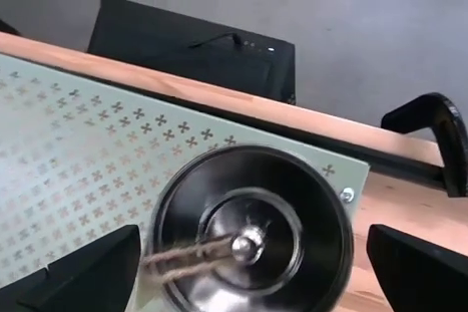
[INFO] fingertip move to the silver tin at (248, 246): Left 0.1 inches, down 1.5 inches, forward 2.2 inches
